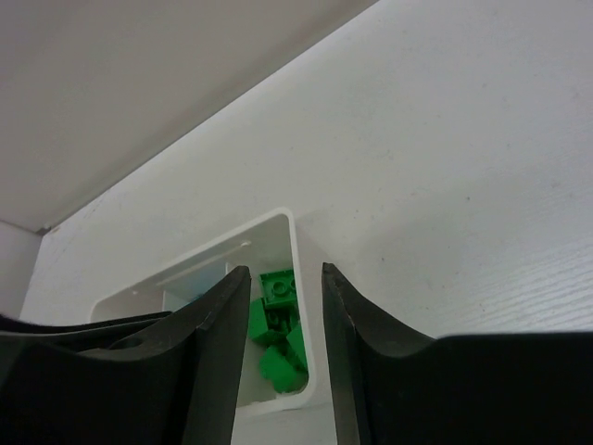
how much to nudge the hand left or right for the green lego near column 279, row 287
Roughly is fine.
0.01 metres to the left

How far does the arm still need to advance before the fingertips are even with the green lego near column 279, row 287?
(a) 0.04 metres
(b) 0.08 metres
b

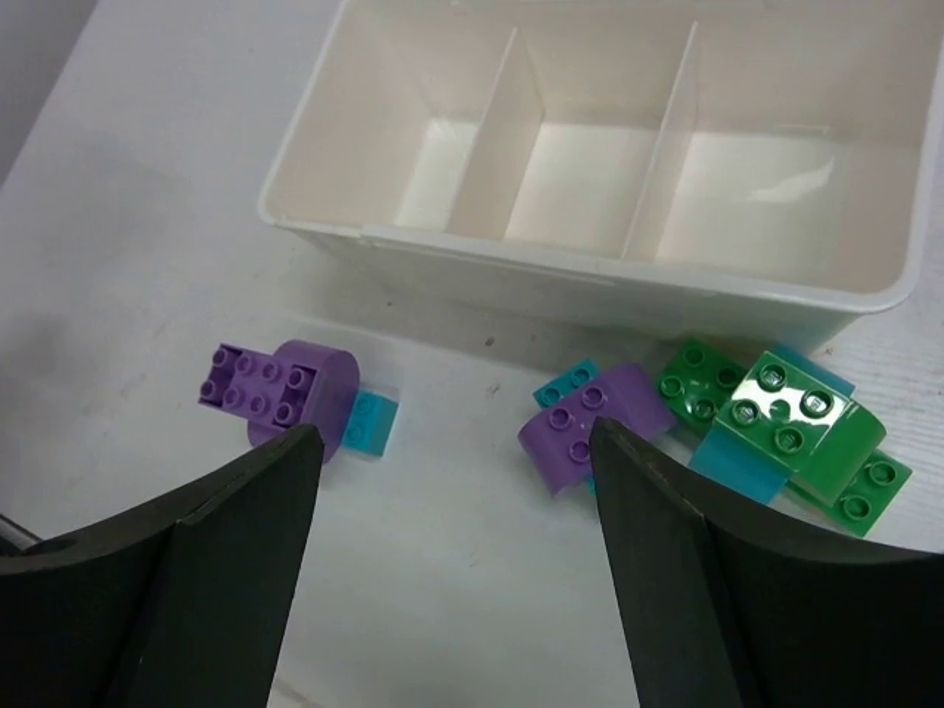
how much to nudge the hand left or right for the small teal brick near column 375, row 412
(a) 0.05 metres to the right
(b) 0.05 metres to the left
b

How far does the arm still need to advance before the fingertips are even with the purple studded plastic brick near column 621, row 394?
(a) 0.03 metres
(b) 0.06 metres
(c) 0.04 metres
b

